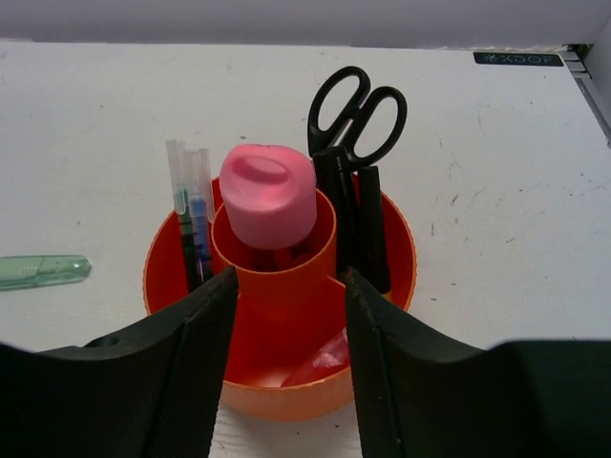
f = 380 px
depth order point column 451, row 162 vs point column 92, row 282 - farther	Point column 451, row 162.
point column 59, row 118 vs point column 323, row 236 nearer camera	Point column 323, row 236.
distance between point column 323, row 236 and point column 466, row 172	24.5 centimeters.
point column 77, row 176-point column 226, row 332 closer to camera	Point column 226, row 332.
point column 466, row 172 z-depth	36.9 centimeters.
